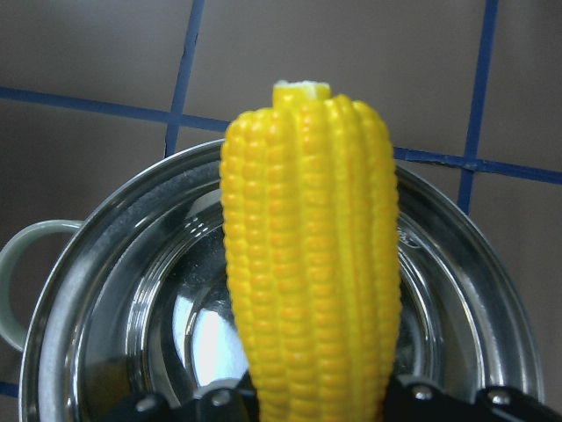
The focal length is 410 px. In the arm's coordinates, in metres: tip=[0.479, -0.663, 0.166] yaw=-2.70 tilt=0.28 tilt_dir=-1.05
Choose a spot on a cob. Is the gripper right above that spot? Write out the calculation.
Cob: at (309, 200)
Spot straight below the gripper: (313, 359)
Error right in the image ≈ 0.000 m
Error up in the image ≈ 0.053 m
Image right, in the arm's axes = (cos(yaw), sin(yaw)) = (cos(-2.70), sin(-2.70)) = (-0.904, -0.427)
Image up, in the arm's axes = (-sin(yaw), cos(yaw)) = (0.427, -0.904)
Move = error right * image right + error up * image up = 0.000 * (-0.904, -0.427) + 0.053 * (0.427, -0.904) = (0.023, -0.048) m
Goal = tip + move = (0.479, -0.663) + (0.023, -0.048) = (0.502, -0.711) m
Distance to move = sqrt(0.023^2 + (-0.048)^2) = 0.053 m
Lined up (within 0.02 m)? 0.053 >= 0.02, so no
